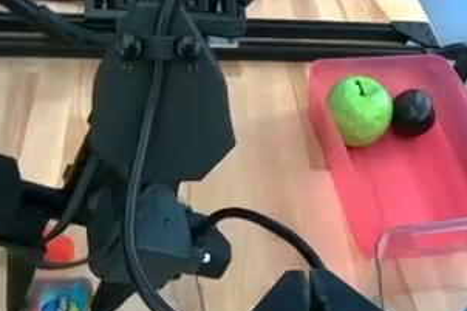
[request] Estimate the green apple's real width, not how big it looks in the image.
[reply] ~0.073 metres.
[request] How far away from the viewer does the green apple sit?
[reply] ~0.571 metres.
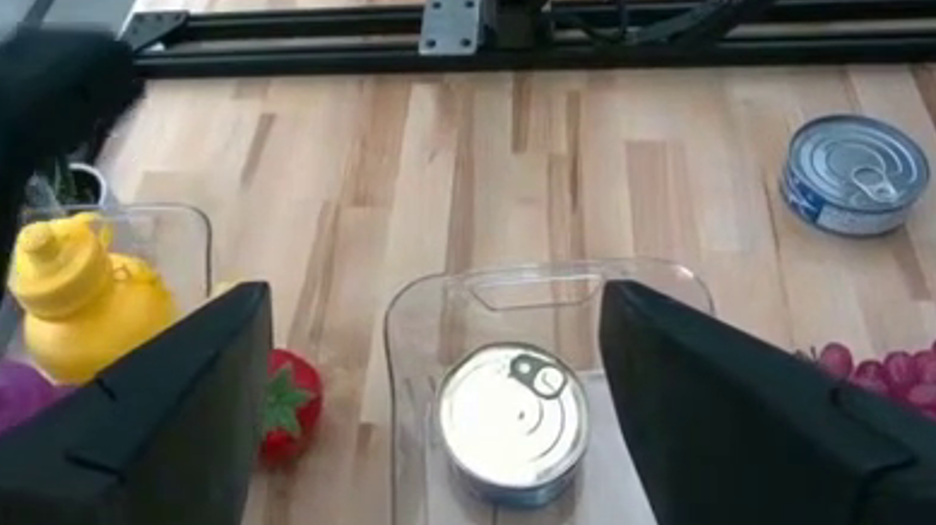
[request] Estimate the can located at x=511, y=410's real width, not how big it looks in the image.
[reply] ~0.081 metres.
[request] How far away from the viewer does the tray located at x=532, y=302 sit?
[reply] ~0.529 metres.
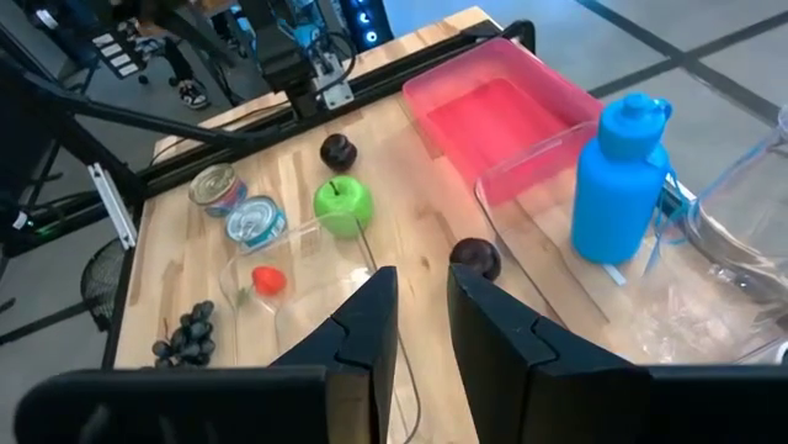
[request] Estimate the blue-labelled tin can located at x=255, y=220's real width, not how big it looks in the image.
[reply] ~0.078 metres.
[request] How far away from the viewer does the blue-labelled tin can located at x=255, y=220 sit?
[reply] ~0.586 metres.
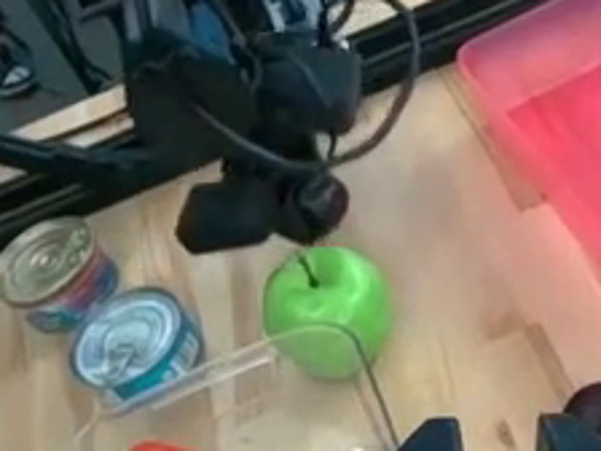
[request] How far away from the viewer does the blue-labelled tin can located at x=140, y=336 sit?
[reply] ~0.586 metres.
